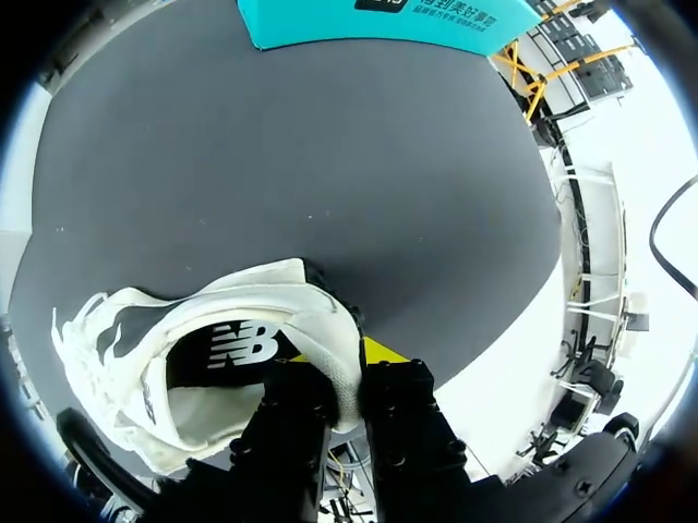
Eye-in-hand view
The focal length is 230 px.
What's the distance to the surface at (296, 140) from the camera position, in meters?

0.17m.

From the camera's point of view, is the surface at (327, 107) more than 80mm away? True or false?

True.

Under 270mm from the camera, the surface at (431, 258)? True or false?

True.

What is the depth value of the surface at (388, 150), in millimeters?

190mm.

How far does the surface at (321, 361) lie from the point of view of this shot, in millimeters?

84mm.

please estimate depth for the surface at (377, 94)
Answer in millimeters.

185mm.

